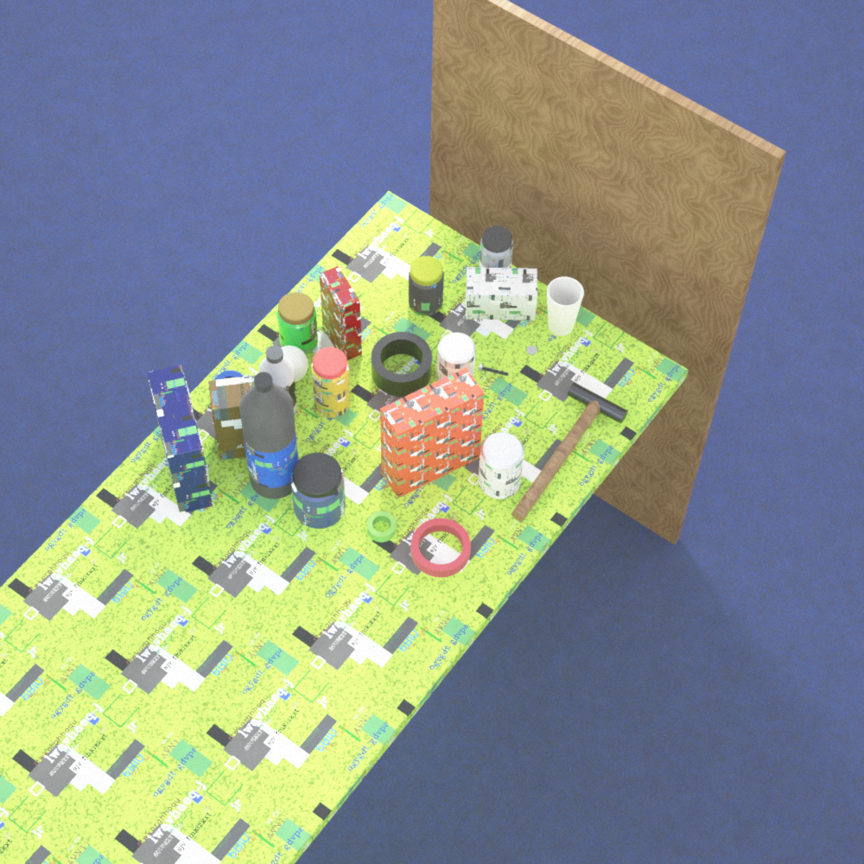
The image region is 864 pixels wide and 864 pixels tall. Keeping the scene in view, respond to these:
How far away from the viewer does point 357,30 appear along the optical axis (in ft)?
16.110

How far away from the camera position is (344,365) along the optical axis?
309.0 centimetres

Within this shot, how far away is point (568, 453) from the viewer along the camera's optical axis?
3.141 metres

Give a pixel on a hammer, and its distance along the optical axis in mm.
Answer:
(568, 443), 3145 mm

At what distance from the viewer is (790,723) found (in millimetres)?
3859

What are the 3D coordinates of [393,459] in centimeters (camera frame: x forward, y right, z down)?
(302.3, -6.5, 4.6)

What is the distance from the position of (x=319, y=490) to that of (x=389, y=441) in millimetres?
143

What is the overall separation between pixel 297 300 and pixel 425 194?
1485mm

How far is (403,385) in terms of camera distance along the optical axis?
10.468ft

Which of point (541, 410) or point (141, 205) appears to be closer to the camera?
point (541, 410)

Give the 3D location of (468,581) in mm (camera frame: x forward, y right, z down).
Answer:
(3029, 62, 253)

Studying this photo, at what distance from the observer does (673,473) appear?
12.676 feet

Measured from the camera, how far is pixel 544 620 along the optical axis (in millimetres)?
3980

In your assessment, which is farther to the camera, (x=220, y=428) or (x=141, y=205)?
(x=141, y=205)

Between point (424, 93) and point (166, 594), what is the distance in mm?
2181

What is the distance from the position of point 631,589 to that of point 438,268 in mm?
1108

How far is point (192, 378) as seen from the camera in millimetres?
4305

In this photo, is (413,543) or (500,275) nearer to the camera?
(413,543)
